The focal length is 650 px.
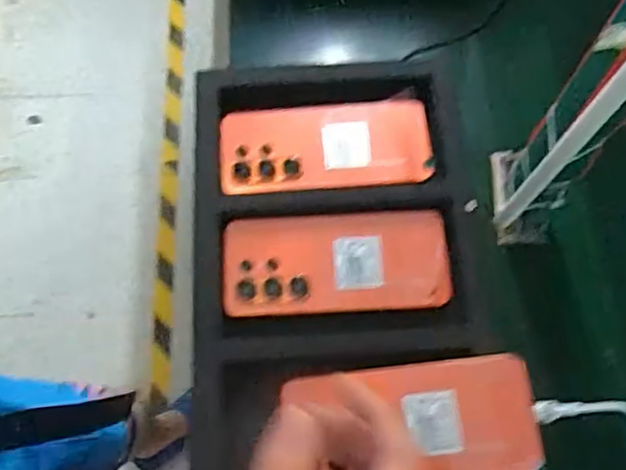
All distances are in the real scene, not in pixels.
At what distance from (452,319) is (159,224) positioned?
123.0cm

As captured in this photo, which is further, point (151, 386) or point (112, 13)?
point (112, 13)

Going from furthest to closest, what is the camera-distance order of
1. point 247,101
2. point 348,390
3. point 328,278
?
point 247,101 > point 328,278 > point 348,390

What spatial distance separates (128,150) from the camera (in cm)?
169.4

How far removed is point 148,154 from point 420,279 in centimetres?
132.5

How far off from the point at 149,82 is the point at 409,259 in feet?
4.813

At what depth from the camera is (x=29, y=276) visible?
152.1 cm

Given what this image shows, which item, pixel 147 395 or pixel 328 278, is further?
pixel 147 395

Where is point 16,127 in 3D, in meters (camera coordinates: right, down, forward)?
(-0.764, -0.276, 1.676)

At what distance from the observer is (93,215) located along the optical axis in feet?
5.287

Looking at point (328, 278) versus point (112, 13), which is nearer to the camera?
point (328, 278)

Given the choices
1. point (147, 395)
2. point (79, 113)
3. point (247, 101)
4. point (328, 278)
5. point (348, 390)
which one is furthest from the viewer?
point (79, 113)

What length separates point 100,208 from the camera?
5.315 ft

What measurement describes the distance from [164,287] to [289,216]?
1.068 meters

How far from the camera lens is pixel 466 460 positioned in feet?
1.439

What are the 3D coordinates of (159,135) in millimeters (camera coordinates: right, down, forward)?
(-410, -266, 1741)

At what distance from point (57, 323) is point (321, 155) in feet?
3.686

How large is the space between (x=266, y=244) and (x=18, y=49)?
158.7cm

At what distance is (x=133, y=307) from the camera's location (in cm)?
151.0

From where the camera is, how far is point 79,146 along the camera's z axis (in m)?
1.678

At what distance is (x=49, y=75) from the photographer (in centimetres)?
176.9

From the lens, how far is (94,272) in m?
1.544

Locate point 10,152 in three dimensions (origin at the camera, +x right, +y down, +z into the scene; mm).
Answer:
(-766, -209, 1647)
